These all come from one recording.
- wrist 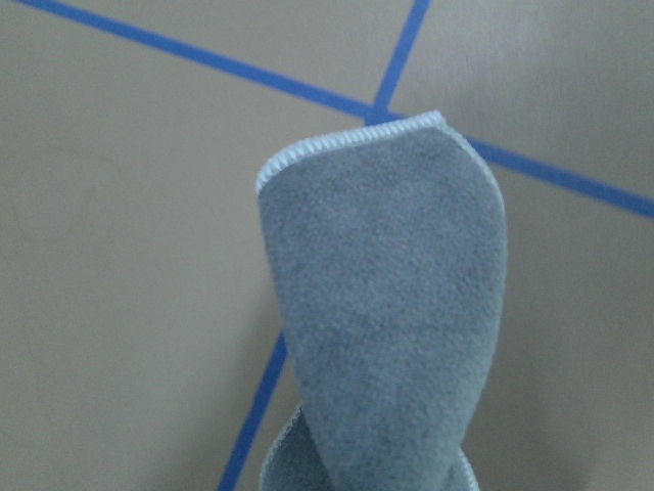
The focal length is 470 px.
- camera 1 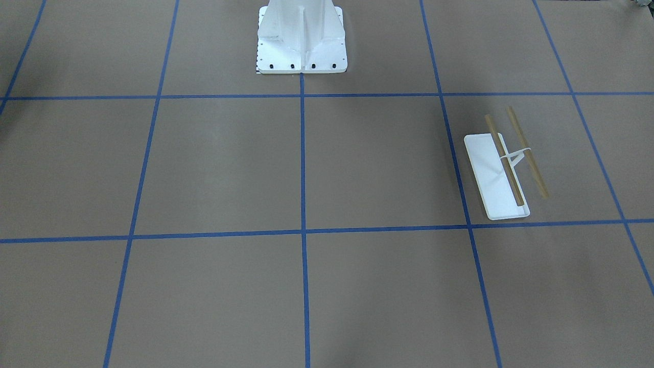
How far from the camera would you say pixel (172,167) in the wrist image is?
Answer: Looks like 31.6 centimetres.
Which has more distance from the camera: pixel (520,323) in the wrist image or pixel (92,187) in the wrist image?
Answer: Pixel (92,187) in the wrist image.
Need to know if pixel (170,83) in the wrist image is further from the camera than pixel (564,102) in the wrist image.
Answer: Yes
